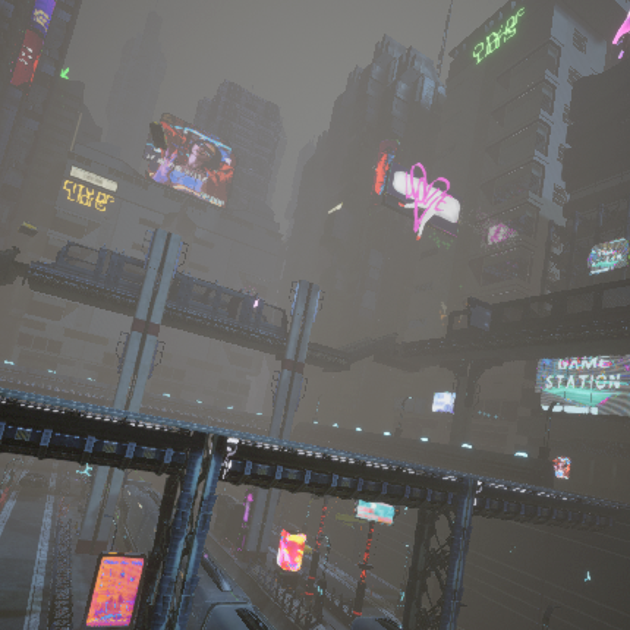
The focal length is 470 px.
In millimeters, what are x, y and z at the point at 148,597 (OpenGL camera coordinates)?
(-6542, -11101, -17101)

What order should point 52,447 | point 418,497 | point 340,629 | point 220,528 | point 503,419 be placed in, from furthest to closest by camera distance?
point 503,419
point 220,528
point 340,629
point 418,497
point 52,447

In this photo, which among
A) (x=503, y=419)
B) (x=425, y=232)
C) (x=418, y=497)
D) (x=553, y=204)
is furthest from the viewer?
(x=425, y=232)

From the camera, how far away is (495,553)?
34625 millimetres

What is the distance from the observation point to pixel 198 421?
6647 centimetres

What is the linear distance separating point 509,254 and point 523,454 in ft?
113

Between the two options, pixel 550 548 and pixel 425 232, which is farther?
pixel 425 232

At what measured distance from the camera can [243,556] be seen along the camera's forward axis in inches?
1589

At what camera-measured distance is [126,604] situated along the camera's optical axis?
2734 cm

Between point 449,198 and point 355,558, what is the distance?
5330 centimetres

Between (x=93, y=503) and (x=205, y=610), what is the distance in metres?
19.8

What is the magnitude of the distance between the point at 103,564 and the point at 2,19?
304 feet

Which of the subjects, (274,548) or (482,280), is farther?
(482,280)

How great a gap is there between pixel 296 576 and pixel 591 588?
68.2 feet

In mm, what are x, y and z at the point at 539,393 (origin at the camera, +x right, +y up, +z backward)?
(22913, -8254, -47897)

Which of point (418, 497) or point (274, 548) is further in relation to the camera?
point (274, 548)

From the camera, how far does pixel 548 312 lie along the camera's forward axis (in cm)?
5023

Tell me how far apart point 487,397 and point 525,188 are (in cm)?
2877

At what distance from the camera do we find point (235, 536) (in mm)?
46855

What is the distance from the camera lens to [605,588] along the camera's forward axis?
27.6 m

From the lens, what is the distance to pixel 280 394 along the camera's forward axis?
43951mm

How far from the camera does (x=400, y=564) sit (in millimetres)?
42644

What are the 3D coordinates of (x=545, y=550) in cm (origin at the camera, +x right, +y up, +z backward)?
(1607, -1651, -3147)
